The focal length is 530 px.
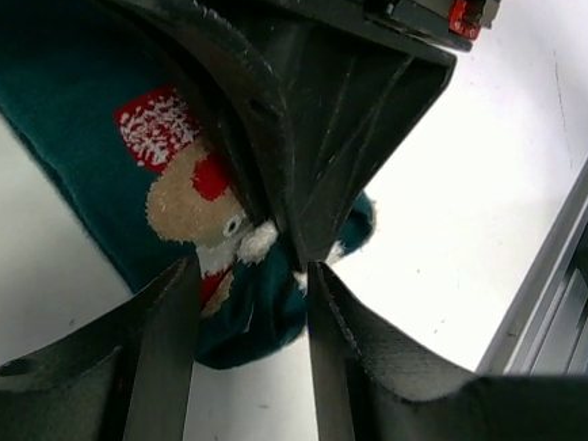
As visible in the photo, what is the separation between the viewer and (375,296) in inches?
8.94

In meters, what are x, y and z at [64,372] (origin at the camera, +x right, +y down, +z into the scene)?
(-0.031, 0.020, 0.071)

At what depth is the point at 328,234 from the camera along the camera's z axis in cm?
16.7

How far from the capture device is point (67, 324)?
0.14 meters

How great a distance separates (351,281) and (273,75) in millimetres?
132

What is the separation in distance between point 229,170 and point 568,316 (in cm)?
27.4

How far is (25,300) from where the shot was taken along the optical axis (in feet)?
0.45

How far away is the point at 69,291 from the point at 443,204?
19.2 centimetres

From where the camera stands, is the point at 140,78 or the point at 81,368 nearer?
the point at 81,368

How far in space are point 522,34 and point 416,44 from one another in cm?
30.9

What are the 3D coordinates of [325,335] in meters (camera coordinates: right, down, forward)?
(0.006, 0.022, 0.103)

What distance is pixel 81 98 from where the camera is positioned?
0.14 meters

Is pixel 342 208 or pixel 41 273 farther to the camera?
pixel 342 208

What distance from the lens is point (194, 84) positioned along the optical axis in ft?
0.42

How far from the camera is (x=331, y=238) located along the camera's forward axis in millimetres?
170

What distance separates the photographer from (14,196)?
5.48 inches

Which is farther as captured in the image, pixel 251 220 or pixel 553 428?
pixel 251 220
